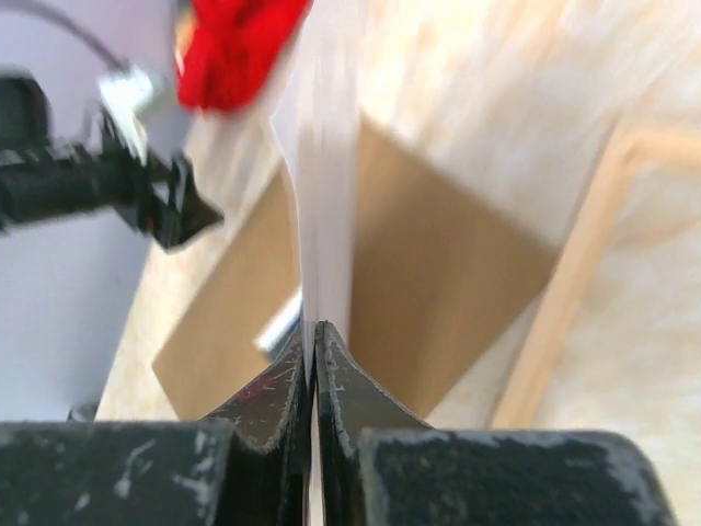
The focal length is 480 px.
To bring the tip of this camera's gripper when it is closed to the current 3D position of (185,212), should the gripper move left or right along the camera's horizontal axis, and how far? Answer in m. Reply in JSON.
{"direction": "left", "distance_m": 0.152}

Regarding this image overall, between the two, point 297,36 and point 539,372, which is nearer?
point 539,372

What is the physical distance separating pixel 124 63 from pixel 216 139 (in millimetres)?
167

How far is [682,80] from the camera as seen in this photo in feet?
1.112

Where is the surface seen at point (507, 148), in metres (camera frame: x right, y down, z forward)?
(0.130, -0.095, 0.399)

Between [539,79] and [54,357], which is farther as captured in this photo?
[54,357]

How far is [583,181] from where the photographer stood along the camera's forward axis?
0.362 metres

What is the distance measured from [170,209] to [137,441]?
44.6 centimetres

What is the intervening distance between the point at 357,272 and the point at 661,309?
0.796ft

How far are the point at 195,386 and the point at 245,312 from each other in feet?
0.375

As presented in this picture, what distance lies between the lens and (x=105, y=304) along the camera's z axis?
69.7 centimetres

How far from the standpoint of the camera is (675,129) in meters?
0.336

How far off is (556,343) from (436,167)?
18.1 cm

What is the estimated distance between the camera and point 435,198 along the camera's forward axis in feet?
1.399

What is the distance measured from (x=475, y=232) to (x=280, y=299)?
217 millimetres

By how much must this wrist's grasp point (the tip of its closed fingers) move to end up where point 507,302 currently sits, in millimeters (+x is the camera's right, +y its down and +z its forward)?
(134, 10, 228)

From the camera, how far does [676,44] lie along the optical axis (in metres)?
0.345

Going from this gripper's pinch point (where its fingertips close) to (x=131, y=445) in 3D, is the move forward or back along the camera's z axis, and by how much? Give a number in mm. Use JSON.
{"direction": "back", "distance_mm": 117}

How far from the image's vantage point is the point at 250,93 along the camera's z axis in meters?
0.569

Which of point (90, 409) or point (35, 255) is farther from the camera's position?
point (90, 409)

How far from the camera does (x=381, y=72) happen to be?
485 millimetres

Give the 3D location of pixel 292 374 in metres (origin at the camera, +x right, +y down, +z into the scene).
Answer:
(-0.012, 0.023, 0.098)

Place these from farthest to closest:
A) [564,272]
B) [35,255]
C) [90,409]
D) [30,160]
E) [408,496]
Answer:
[90,409], [35,255], [30,160], [564,272], [408,496]

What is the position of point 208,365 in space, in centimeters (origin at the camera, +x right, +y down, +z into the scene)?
(-16.7, 12.0, 54.6)

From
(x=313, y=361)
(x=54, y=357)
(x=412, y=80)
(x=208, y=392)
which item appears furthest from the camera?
(x=54, y=357)

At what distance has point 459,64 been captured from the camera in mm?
438

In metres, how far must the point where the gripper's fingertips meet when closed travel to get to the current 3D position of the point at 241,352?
0.398
